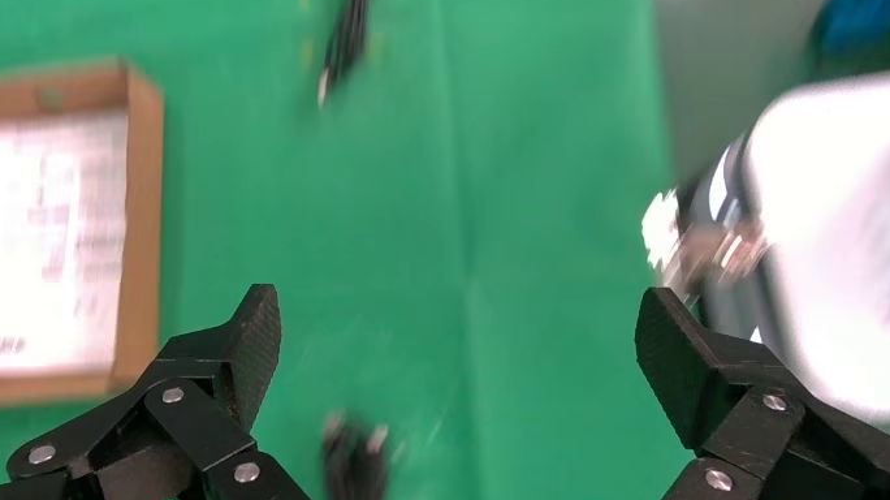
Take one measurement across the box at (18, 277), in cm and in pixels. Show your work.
Real size ≈ 24.3 cm
Edges: (18, 73), (18, 402)
Size in the image = 402 - 73 = 329 px
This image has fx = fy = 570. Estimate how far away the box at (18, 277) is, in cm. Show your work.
Depth = focal length · real size / size in the image = 570 · 24.3 / 329 = 42.1 cm
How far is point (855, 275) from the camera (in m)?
0.359
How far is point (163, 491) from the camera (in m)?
0.105
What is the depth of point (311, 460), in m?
0.378
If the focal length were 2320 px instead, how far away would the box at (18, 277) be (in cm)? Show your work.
Depth = focal length · real size / size in the image = 2320 · 24.3 / 329 = 171.4 cm
